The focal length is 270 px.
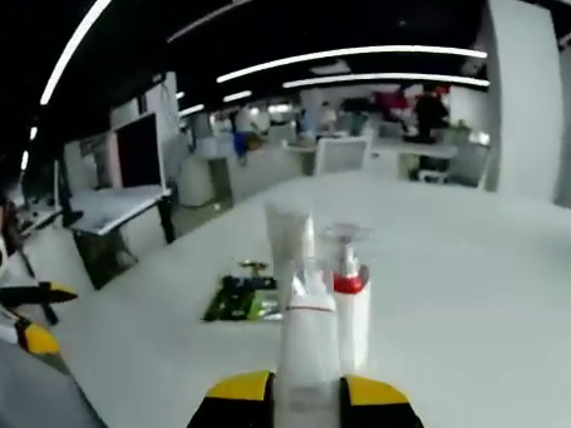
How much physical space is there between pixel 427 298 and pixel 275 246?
0.265m

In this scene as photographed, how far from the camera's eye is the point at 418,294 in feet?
1.193

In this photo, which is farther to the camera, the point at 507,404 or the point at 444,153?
the point at 444,153

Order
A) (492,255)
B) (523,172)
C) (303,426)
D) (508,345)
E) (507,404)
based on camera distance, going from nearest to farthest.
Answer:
(303,426) → (507,404) → (508,345) → (492,255) → (523,172)

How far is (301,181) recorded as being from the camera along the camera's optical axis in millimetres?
1215

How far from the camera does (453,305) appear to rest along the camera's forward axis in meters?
0.321

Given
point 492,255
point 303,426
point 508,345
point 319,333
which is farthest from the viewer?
point 492,255

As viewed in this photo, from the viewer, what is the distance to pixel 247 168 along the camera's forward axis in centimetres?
303.2

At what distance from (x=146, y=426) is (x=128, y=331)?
19.9 cm

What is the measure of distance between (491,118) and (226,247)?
9.891 feet

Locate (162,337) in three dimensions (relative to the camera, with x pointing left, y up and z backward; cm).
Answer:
(19.4, -18.0, -34.6)

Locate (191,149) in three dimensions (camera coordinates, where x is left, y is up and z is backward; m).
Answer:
(1.450, 1.016, -3.857)

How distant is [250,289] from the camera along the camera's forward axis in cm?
43.5

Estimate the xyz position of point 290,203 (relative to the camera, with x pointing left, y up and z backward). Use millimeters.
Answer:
(-17, 34, -894)

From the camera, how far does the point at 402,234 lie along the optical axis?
0.572m

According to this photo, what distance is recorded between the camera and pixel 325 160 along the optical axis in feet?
6.055

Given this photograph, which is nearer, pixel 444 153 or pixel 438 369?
pixel 438 369

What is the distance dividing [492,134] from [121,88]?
310.6cm

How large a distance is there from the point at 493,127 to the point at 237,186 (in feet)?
9.899

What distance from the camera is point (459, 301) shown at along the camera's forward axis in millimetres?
326

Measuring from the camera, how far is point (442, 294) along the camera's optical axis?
35.0 cm

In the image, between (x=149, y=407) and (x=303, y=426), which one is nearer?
(x=303, y=426)

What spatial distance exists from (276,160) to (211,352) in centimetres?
264.2
